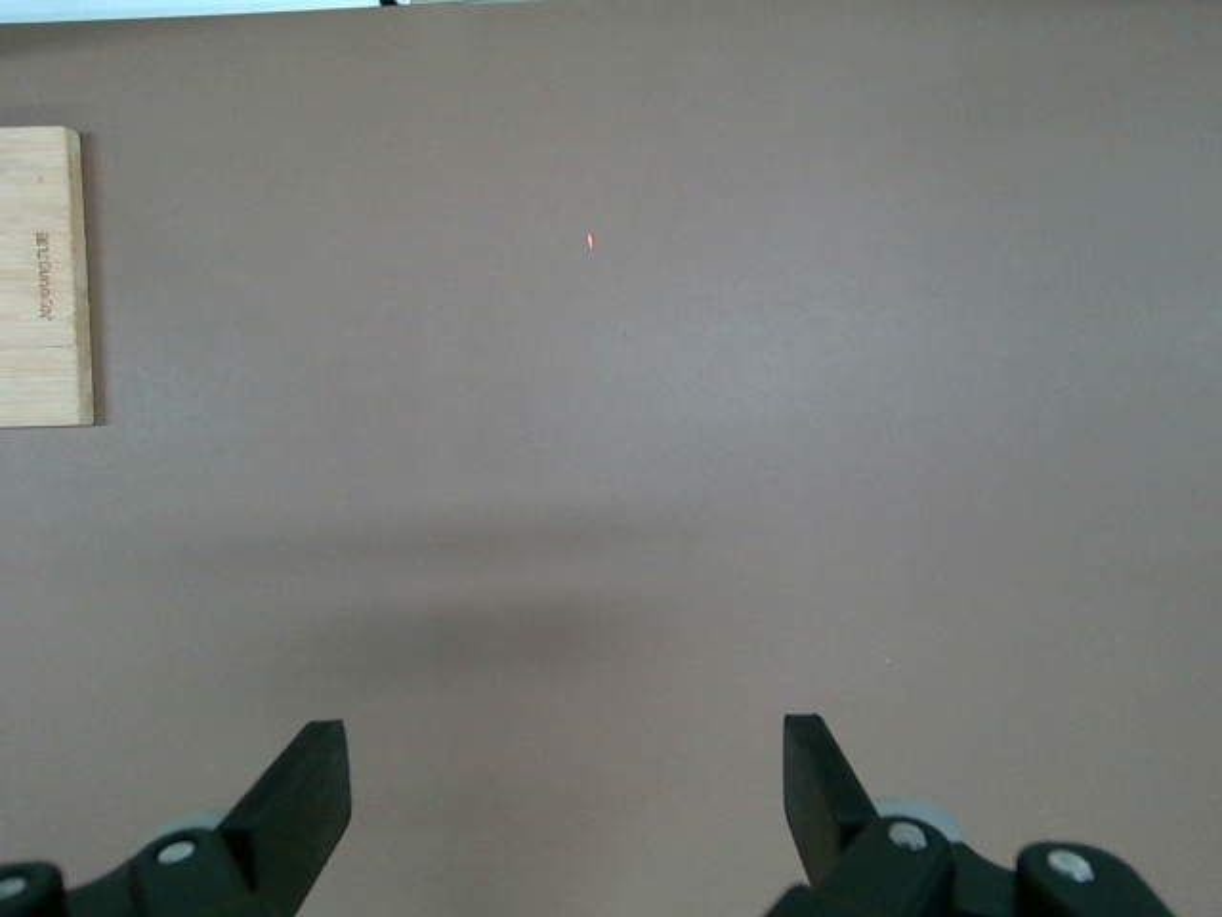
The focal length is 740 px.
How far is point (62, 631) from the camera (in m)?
0.619
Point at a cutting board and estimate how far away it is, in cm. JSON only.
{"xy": [44, 291], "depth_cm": 58.4}
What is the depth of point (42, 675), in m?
0.621
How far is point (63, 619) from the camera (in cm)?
61.8
